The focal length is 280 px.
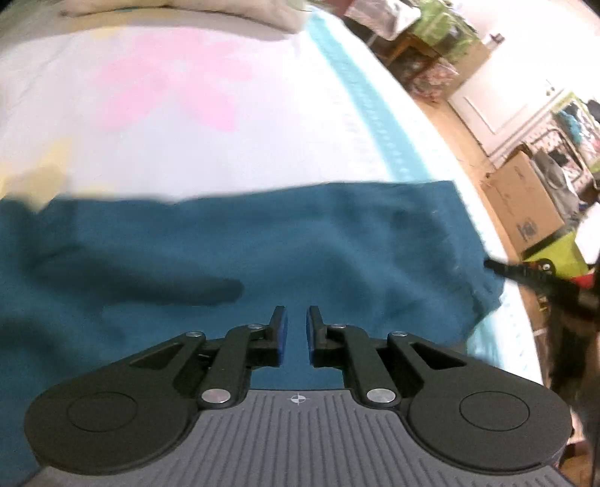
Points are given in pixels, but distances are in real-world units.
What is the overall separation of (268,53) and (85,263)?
46.2 centimetres

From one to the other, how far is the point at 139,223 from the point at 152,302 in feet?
0.21

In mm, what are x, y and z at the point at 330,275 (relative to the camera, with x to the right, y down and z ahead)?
(29, 24, 257)

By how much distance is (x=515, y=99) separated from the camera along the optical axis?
158.0 centimetres

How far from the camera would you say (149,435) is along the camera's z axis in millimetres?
42

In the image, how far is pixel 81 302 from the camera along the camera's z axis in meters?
0.15

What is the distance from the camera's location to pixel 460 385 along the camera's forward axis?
0.187 ft

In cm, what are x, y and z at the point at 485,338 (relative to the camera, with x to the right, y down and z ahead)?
(25.4, 12.2, 30.7)

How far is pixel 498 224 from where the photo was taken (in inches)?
53.07

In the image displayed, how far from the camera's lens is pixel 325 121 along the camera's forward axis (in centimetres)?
36.4

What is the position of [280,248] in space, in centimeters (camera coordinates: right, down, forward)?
(-1.7, -0.1, 24.4)

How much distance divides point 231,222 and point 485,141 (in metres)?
2.61

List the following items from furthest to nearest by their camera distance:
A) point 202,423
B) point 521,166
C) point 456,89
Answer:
point 456,89 → point 521,166 → point 202,423

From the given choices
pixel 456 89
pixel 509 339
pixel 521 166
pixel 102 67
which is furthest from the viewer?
pixel 456 89

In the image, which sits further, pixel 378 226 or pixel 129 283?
pixel 378 226

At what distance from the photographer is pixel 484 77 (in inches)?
68.80

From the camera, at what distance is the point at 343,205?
30.3 cm

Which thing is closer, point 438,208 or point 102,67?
point 102,67

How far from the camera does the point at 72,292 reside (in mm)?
143

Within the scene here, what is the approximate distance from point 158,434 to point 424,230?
0.37 metres

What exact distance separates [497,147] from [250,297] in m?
2.58

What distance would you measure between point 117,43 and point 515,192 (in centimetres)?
185.6
